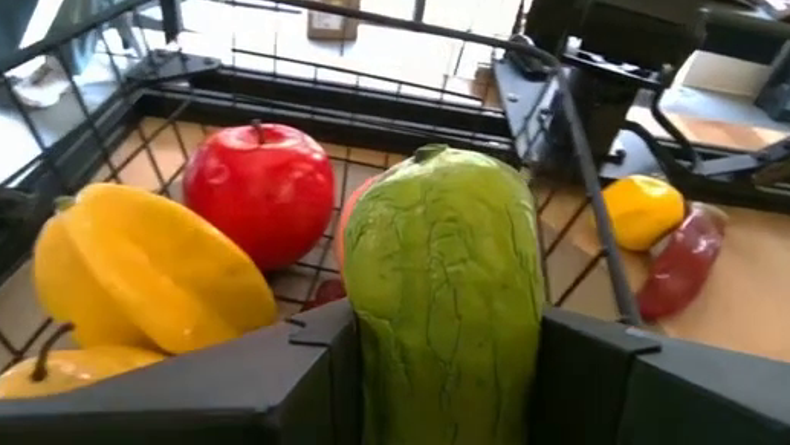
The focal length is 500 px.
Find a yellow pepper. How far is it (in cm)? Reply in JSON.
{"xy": [645, 202], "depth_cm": 33.1}
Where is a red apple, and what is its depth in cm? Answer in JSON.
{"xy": [259, 182], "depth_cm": 25.1}
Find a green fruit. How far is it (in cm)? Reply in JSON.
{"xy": [442, 274], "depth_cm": 8.5}
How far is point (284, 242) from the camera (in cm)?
26.1
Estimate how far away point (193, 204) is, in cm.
25.7
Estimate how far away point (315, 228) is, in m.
0.272
